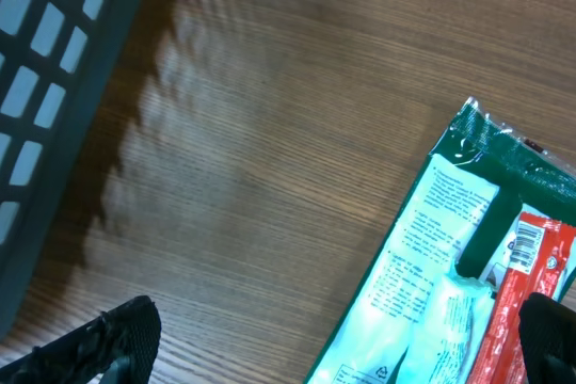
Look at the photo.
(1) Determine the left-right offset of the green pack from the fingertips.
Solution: Right: 111 mm
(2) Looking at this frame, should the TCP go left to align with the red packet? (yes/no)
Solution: No
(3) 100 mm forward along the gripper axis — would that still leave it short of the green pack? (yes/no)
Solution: Yes
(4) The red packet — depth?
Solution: Approximately 233 mm
